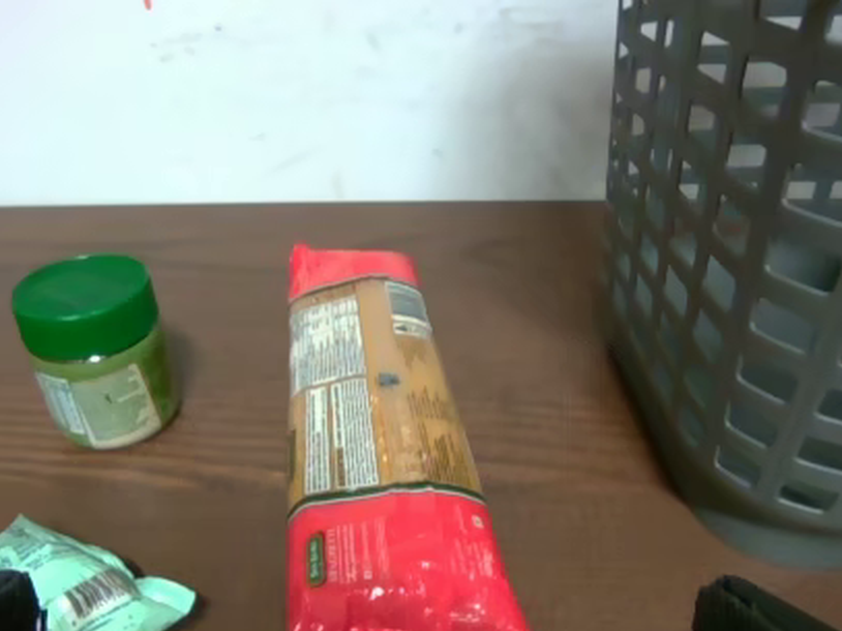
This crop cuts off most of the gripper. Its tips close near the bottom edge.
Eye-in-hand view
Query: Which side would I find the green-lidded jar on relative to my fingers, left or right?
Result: left
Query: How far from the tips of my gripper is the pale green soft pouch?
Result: 17.8 cm
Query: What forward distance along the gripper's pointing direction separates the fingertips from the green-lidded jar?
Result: 22.7 cm
